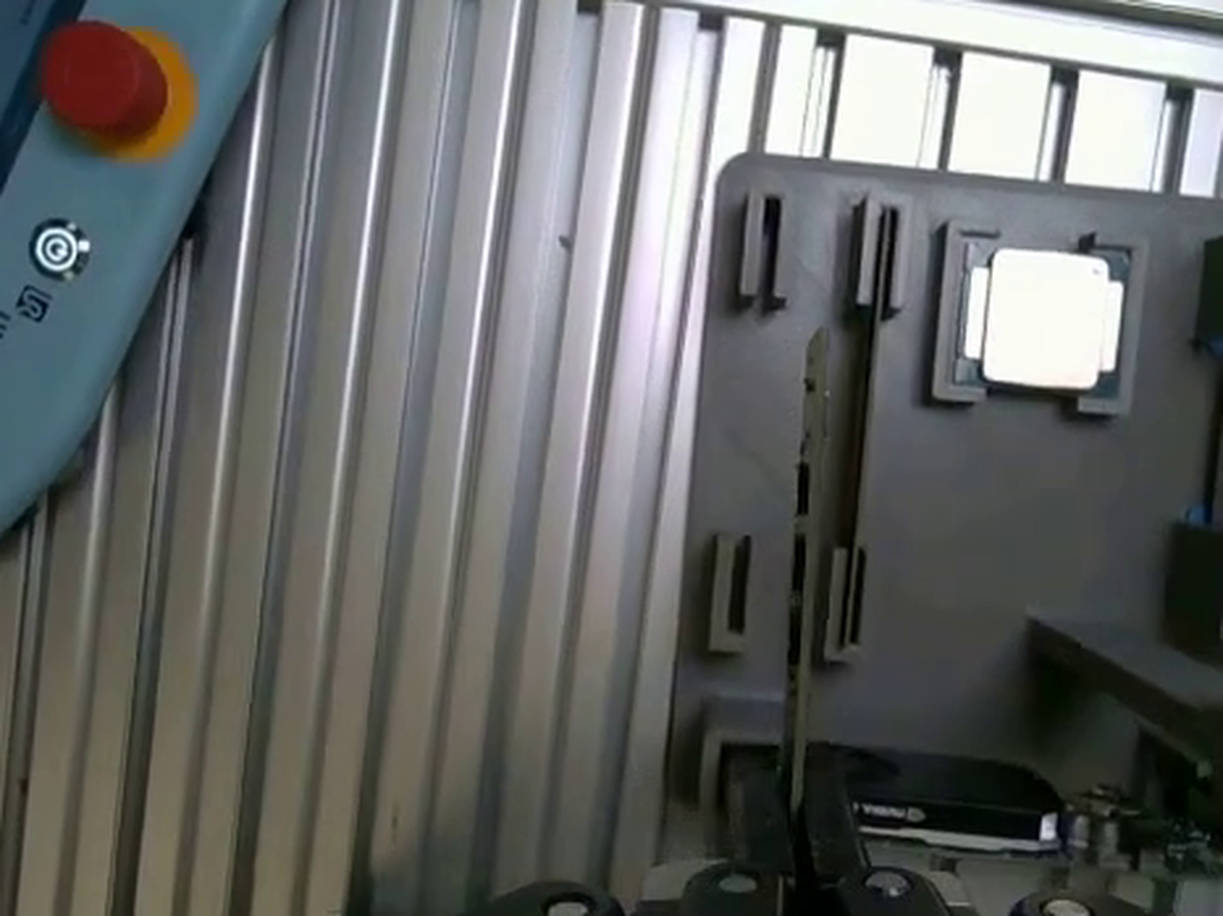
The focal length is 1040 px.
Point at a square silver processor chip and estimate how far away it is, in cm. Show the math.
Pixel: (1045, 311)
Edge pixels: (967, 313), (1118, 327)
Size in the image = sqrt((1118 - 967)^2 + (327 - 313)^2) = 152 px
Actual size: about 4.9 cm
Depth = focal length * actual size / size in the image = 1040 * 4.9 / 152 = 33.5 cm
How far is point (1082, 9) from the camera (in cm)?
34.8
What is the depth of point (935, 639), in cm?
34.0
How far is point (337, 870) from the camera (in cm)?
35.0
